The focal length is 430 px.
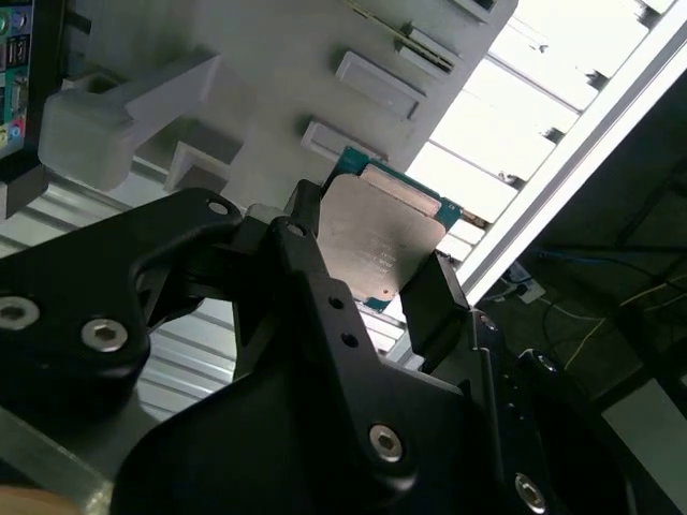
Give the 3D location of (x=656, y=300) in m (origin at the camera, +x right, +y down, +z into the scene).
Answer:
(1.006, 0.149, 1.344)

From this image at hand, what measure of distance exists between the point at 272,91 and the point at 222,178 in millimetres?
73

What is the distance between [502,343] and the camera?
0.376ft

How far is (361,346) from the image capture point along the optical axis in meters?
0.080

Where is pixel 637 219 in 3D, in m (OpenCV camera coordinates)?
(0.830, -0.098, 1.182)

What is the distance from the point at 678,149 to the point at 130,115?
1345mm

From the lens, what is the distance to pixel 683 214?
116.2cm

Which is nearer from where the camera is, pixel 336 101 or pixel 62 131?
pixel 62 131

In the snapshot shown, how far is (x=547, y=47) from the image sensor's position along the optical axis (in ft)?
0.854

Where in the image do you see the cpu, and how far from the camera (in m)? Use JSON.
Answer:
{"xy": [381, 243], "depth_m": 0.148}

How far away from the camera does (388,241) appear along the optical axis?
14.8 cm

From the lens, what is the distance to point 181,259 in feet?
0.321

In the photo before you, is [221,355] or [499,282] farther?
[499,282]

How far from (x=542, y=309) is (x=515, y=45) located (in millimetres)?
1308

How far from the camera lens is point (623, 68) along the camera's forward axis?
0.862 ft

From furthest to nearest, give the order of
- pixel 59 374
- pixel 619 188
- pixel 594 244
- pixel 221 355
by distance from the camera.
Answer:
pixel 594 244
pixel 619 188
pixel 221 355
pixel 59 374

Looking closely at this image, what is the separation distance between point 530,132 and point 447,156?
58mm

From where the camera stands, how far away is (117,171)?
162 millimetres
